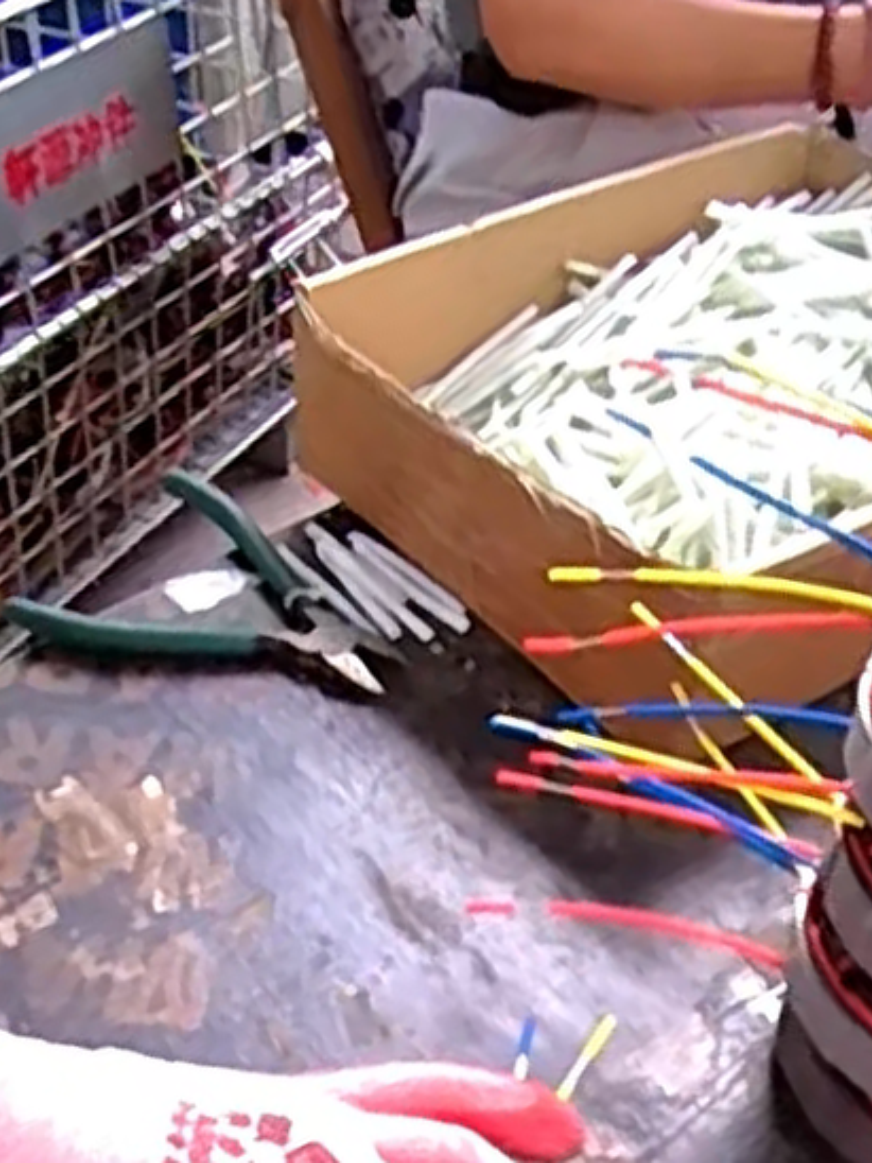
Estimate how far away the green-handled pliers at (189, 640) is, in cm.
60.6
